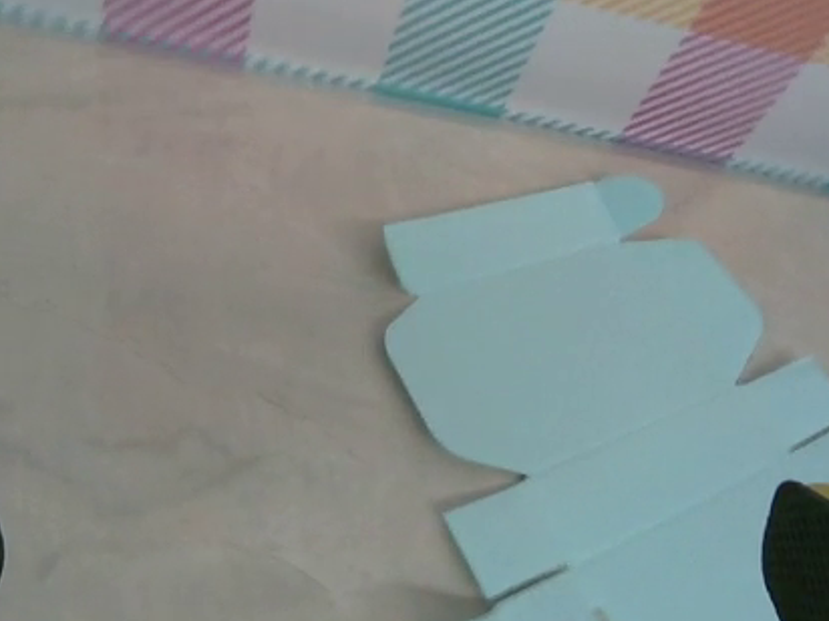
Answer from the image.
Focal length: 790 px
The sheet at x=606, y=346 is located 34 centimeters from the end effector's fingertips.
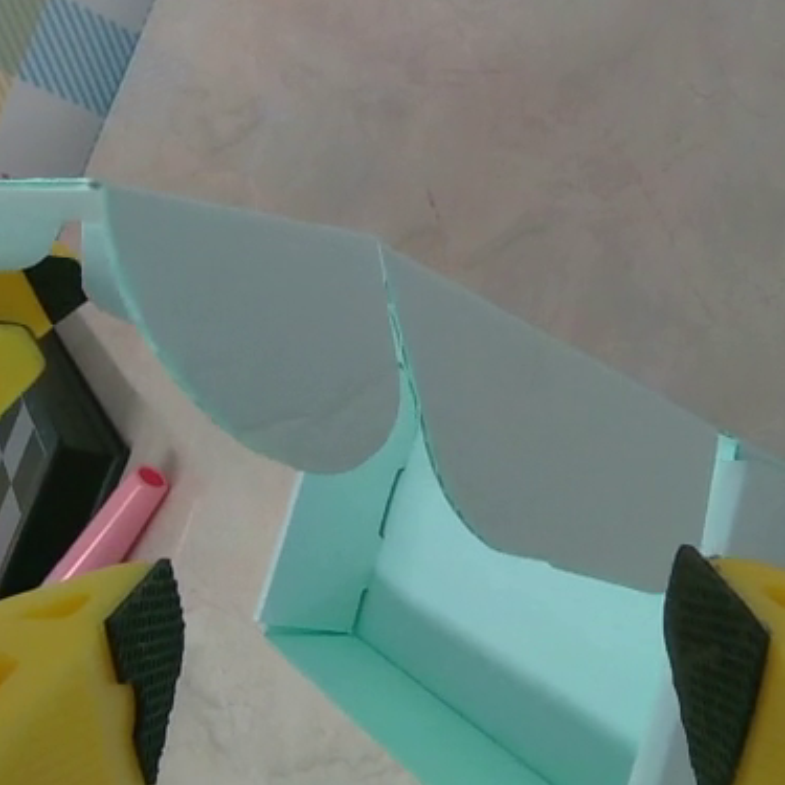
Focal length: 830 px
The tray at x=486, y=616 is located 18 centimeters from the end effector's fingertips.
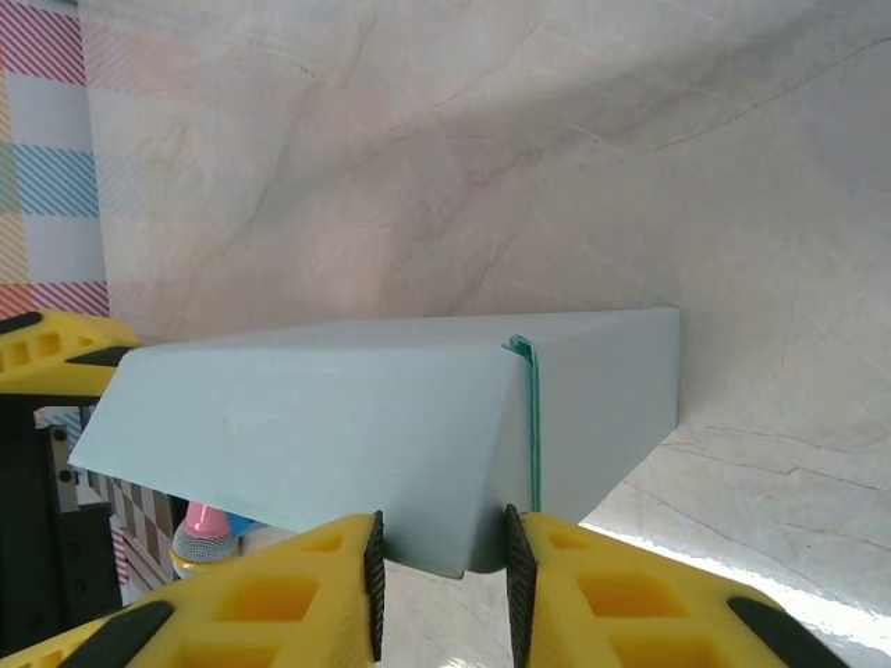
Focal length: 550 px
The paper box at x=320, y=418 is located 4 centimeters from the end effector's fingertips.
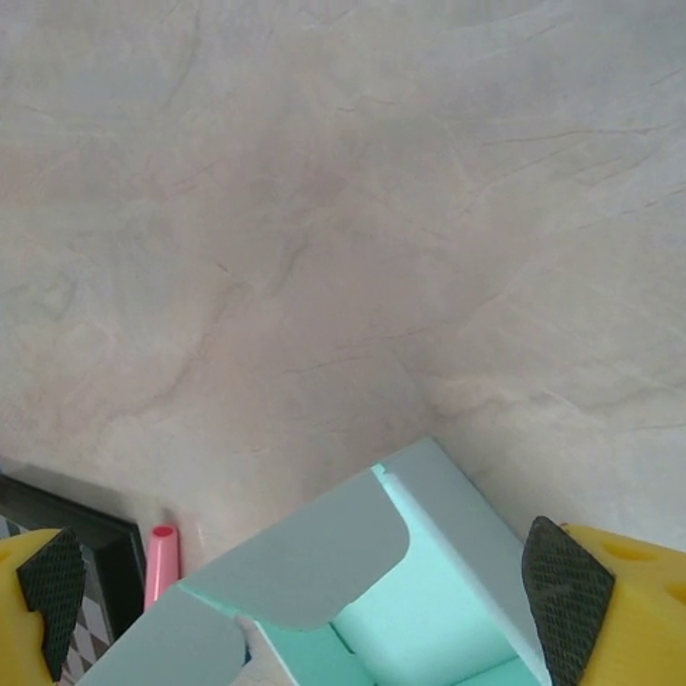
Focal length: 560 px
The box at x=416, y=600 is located 23 centimeters from the end effector's fingertips.
